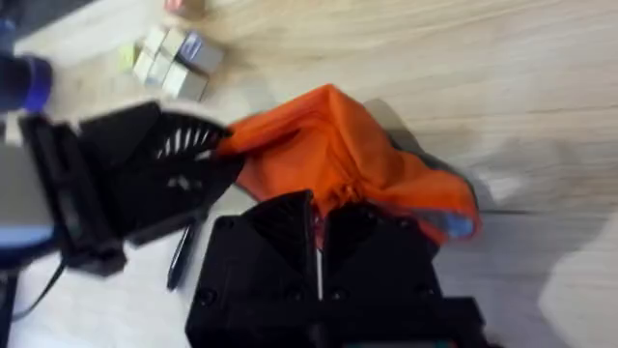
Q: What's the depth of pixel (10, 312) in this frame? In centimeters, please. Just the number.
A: 56.7
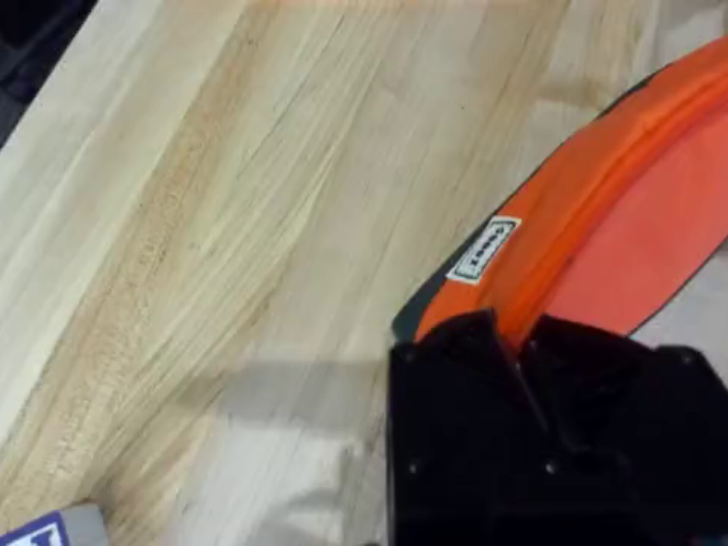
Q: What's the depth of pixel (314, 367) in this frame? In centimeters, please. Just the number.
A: 27.4
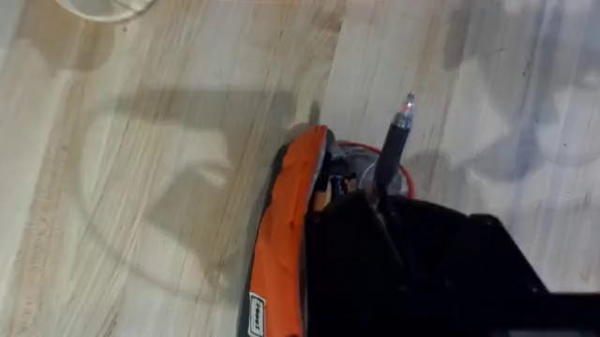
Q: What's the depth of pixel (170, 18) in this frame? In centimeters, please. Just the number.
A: 31.5
